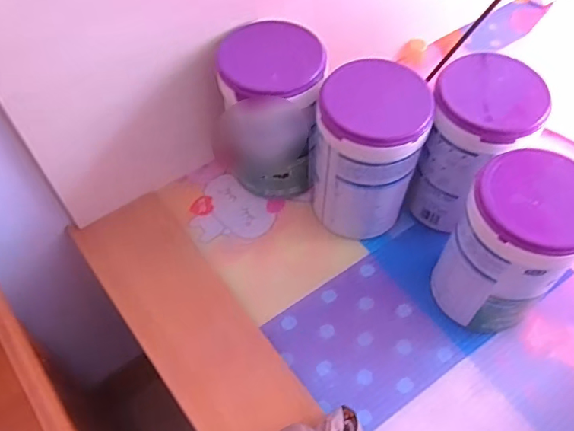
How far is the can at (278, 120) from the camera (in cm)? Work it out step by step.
Edges: (270, 20), (270, 198)
Real span ≈ 23.0 cm
Span in pixels = 198 - 20 = 178 px
Focal length ≈ 510 px
Depth = focal length · real span / span in pixels = 510 · 23.0 / 178 = 65.9 cm
